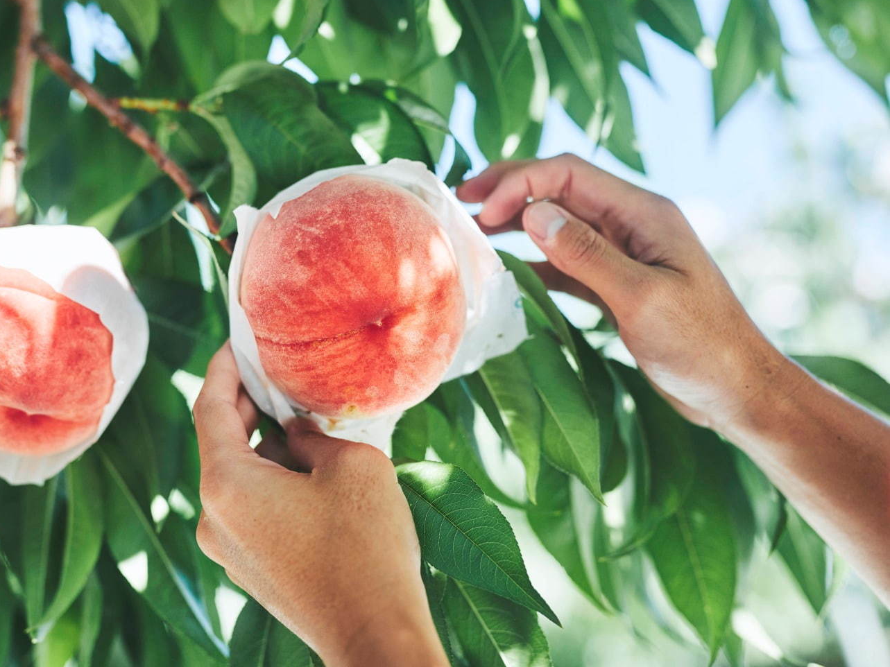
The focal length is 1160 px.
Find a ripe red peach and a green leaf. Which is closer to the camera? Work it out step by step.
Ripe red peach: pixel (354, 298), depth ≈ 38.8 cm
Green leaf: pixel (700, 556), depth ≈ 48.8 cm
Compare the depths: 38.8 < 48.8
Closer to the camera: ripe red peach
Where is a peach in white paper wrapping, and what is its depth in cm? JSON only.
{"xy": [475, 281], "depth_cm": 44.0}
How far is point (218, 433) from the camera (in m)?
0.383
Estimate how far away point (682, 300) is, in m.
0.464
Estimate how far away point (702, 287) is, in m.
0.471
